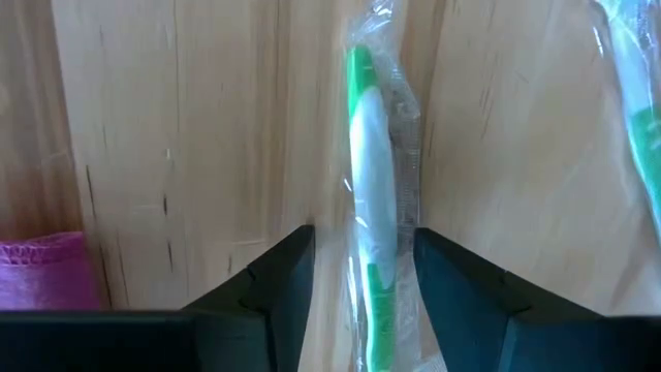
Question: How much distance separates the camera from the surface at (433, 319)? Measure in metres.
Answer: 0.090m.

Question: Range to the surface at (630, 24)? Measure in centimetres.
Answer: 8.8cm.

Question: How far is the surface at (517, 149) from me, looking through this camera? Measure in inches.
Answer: 4.1in.

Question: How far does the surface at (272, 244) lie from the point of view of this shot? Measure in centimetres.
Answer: 10.4cm.

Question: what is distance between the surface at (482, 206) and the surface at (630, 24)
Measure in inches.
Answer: 2.4in.

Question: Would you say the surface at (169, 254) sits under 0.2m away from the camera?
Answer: Yes.

